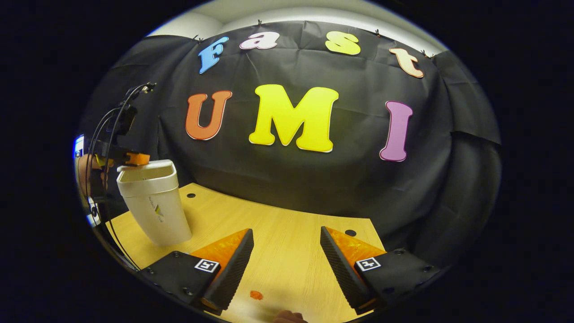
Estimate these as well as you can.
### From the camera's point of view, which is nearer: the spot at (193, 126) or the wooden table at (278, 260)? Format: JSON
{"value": "wooden table at (278, 260)"}

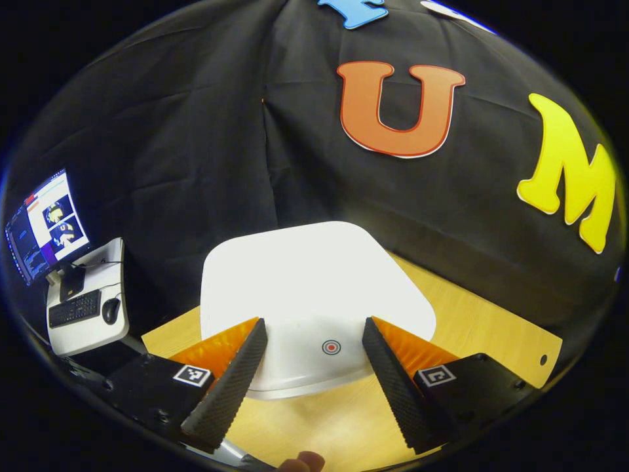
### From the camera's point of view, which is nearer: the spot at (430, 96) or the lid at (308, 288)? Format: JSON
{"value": "lid at (308, 288)"}

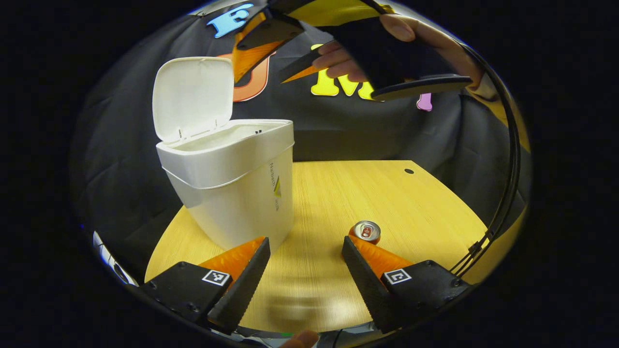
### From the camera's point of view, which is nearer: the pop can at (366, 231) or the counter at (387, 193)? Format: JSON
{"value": "pop can"}

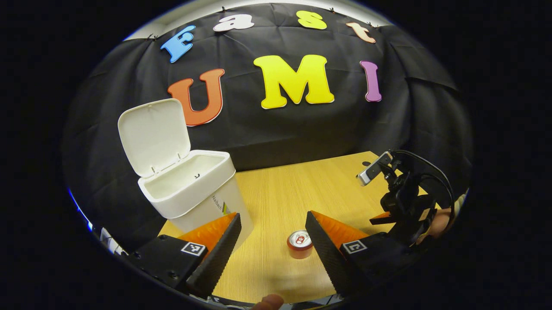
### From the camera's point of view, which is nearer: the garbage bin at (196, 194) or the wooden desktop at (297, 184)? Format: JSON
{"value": "garbage bin"}

